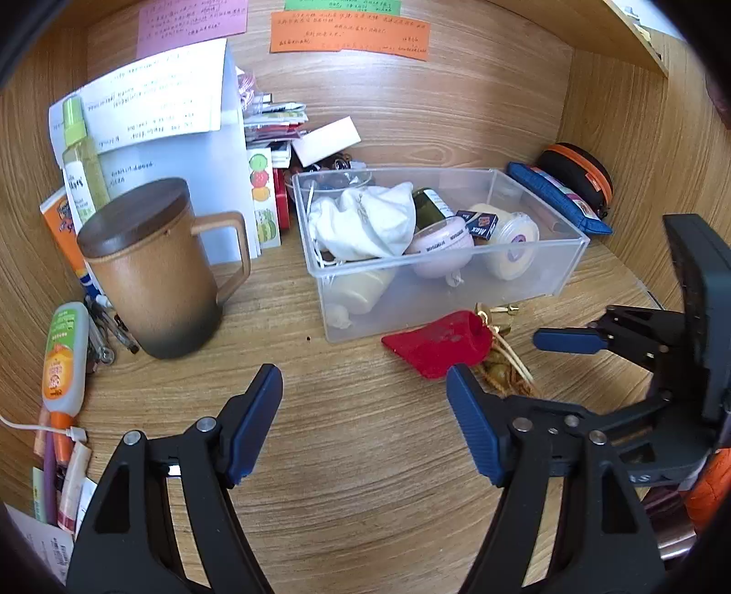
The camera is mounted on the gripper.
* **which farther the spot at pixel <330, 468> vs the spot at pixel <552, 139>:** the spot at pixel <552, 139>
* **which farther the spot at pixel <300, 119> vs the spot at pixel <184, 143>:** the spot at pixel <300, 119>
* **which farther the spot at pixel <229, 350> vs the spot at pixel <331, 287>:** the spot at pixel <229, 350>
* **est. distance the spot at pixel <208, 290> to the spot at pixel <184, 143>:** 13.5cm
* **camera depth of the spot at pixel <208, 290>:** 18.3cm
